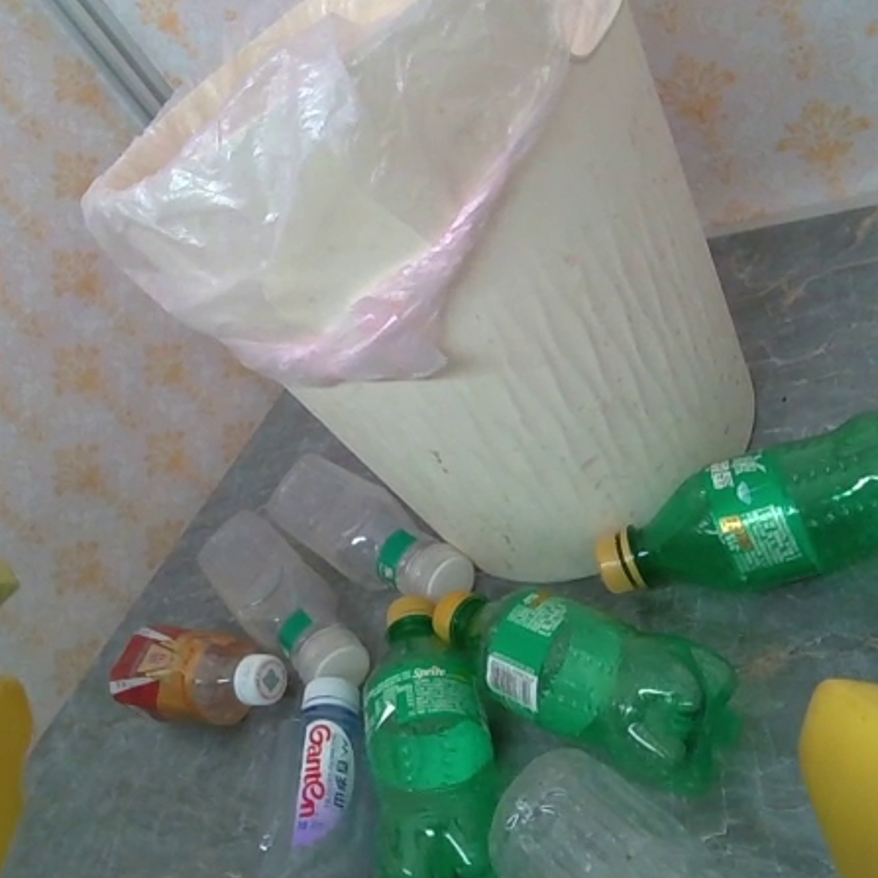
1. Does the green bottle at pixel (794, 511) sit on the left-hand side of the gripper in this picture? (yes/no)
No
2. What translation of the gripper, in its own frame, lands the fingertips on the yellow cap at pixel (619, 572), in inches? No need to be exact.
4 in right / 6 in down / 10 in forward
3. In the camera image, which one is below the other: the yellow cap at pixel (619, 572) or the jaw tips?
The jaw tips
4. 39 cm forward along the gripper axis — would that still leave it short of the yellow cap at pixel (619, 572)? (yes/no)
No
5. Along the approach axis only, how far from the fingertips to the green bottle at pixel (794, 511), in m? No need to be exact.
About 0.21 m
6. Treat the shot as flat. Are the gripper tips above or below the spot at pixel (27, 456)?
Below
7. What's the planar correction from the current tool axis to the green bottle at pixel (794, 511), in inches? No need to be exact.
6 in right / 4 in down
